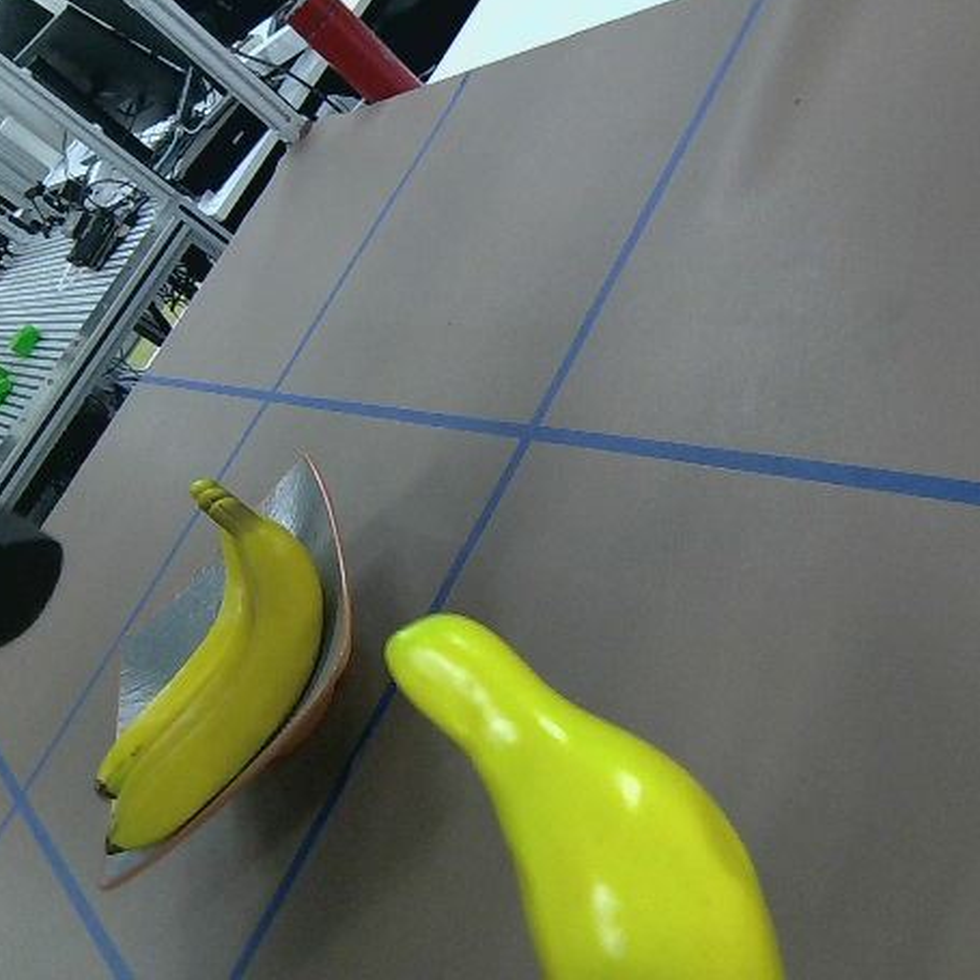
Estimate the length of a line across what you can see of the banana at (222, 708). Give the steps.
Real size ≈ 16.8 cm
Edge pixels: (188, 819), (280, 526)
Size in the image = √((280 - 188)² + (819 - 526)²) = 307 px
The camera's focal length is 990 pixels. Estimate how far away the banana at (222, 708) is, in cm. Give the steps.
Depth = focal length × real size / size in the image = 990 × 16.8 / 307 = 54.2 cm
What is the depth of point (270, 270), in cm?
111.9
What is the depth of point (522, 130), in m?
0.864
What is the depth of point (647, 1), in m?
1.086
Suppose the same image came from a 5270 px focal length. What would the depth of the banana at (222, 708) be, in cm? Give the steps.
Depth = focal length × real size / size in the image = 5270 × 16.8 / 307 = 288.4 cm
